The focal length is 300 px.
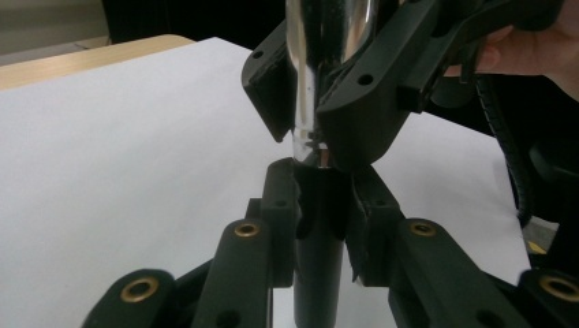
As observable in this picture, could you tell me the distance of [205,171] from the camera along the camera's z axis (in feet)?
0.84

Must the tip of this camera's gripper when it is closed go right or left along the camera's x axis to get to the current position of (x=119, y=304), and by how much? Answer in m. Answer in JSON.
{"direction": "left", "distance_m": 0.040}

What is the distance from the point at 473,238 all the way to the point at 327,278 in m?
0.22

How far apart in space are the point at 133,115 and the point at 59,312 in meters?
0.20

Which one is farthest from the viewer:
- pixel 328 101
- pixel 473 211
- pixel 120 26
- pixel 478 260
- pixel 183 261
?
pixel 120 26

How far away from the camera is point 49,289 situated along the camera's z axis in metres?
0.16

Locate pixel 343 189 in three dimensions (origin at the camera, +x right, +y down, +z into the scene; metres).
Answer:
(0.015, 0.007, 0.086)

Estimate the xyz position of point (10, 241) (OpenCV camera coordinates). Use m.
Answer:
(-0.166, 0.046, 0.175)

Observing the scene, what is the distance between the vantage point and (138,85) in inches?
13.74

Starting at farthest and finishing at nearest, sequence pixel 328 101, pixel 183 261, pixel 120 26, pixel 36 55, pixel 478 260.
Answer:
pixel 36 55 → pixel 120 26 → pixel 478 260 → pixel 183 261 → pixel 328 101

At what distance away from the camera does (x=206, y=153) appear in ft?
0.90

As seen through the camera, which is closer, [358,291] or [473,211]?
[358,291]

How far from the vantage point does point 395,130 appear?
0.219ft

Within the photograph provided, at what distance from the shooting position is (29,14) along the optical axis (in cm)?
118.9

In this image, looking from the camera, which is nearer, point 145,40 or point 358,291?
point 358,291

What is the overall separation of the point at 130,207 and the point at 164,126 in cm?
10.9

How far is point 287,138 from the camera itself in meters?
0.32

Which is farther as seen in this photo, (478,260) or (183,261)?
(478,260)

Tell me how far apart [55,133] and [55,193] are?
7.7cm

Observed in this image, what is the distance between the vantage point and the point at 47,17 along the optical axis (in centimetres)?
124.6

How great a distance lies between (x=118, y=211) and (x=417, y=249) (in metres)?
0.21

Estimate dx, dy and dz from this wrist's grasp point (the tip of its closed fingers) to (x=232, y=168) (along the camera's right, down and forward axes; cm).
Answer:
(-6.1, -0.3, 15.3)

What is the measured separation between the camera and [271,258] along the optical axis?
2.45 inches

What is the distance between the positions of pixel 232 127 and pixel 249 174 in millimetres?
75

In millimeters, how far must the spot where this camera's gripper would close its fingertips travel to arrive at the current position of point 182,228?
131

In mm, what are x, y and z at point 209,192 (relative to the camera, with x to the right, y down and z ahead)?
(-65, 23, 238)

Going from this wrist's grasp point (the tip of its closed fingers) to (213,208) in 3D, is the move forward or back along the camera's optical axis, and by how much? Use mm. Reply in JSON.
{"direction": "forward", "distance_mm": 112}
